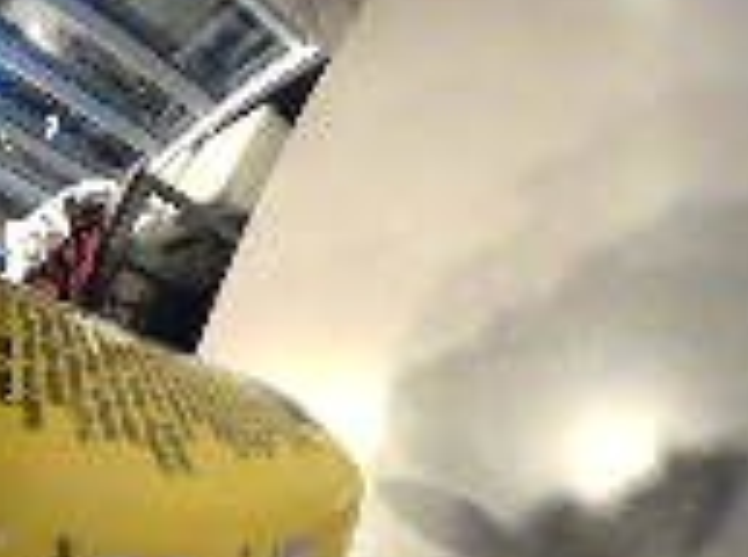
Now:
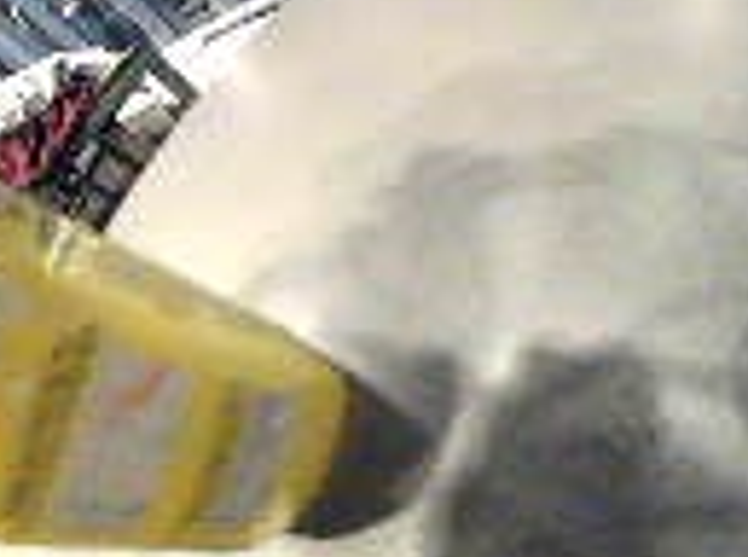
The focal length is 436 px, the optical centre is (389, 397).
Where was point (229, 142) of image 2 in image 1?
[281, 311]
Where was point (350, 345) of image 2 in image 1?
[433, 493]
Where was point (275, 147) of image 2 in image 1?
[327, 321]
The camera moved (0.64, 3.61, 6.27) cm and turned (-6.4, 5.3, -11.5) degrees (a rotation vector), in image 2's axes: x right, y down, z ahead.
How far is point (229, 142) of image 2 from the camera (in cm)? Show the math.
Same point in image 1: (281, 311)
Lens distortion: too large to triangulate
Depth: about 21.9 cm
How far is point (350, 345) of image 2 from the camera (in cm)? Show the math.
Same point in image 1: (433, 493)
Lens distortion: small
Without the rotation = (433, 493) rotated by (6.4, -5.3, 11.5) degrees = (378, 446)
Parallax in y = 446 - 345 = 101 px
Pixels from centre = 446 - 397 = 49 px
Depth = (focal length * move down - pixels from centre * move ahead) / parallax = (436 * 3.61 - 49 * 6.27) / 101 = (1573.96 - 307.23) / 101 = 1266.73 / 101 = 12.5 cm
